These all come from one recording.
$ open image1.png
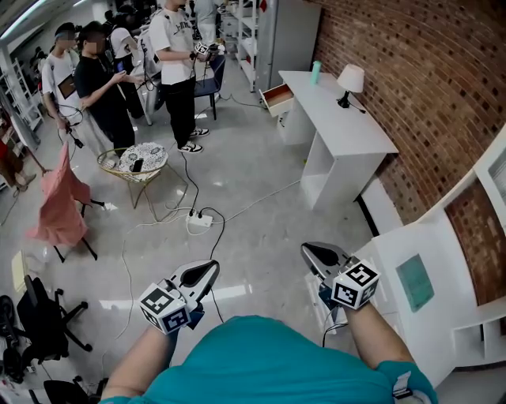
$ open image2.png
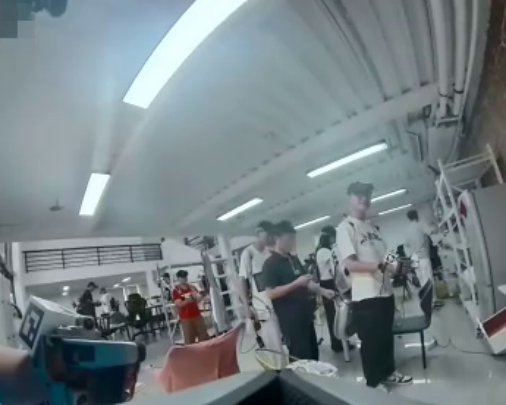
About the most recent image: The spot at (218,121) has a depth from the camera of 2.52 meters.
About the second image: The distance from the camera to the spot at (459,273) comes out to 2.24 meters.
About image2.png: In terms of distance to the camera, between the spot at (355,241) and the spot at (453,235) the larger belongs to the spot at (453,235).
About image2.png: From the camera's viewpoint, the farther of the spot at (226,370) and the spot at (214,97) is the spot at (214,97).
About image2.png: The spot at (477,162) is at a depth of 1.74 meters.
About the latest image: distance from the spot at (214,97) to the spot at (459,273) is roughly 3.76 meters
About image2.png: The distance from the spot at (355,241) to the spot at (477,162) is 1.81 meters.
